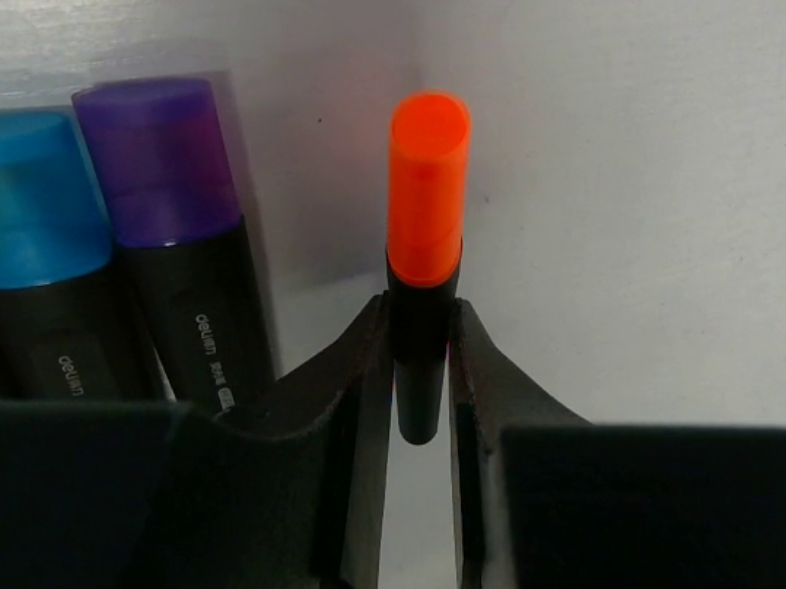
* **estimated width of the orange cap near (430, 123) (inches):** 0.6
* **the orange cap near (430, 123) span (inches):** 1.6
* **the orange cap near (430, 123) z-depth (inches):** 4.3
